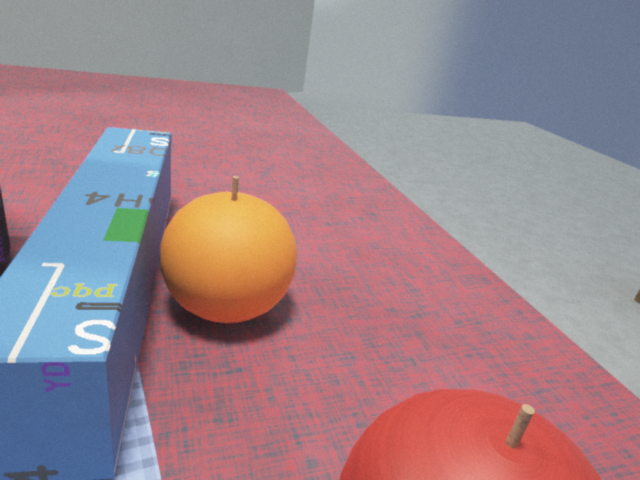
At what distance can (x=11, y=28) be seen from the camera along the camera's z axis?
286.8cm

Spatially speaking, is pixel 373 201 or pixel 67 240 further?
pixel 373 201

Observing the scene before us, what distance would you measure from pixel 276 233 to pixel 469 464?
0.123 m

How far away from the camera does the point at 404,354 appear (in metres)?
0.216

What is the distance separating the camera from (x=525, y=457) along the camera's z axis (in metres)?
0.098

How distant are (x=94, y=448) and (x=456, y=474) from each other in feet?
0.329

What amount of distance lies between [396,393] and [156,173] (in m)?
0.151

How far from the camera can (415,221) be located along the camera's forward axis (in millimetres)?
352

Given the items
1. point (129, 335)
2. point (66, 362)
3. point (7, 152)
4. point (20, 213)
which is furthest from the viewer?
point (7, 152)

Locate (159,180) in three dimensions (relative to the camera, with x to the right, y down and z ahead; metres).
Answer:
(-0.079, -0.029, 0.236)

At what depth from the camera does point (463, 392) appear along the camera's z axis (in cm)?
11.9

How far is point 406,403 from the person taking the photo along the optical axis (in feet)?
0.391

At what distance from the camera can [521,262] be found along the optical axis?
7.533 ft

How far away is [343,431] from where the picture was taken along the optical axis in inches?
6.80

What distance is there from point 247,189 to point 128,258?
199 mm

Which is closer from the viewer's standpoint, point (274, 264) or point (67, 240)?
point (67, 240)

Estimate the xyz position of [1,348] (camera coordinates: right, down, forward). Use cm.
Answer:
(-7.9, 2.7, 11.9)

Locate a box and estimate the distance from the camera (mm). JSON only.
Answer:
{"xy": [82, 312], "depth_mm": 136}
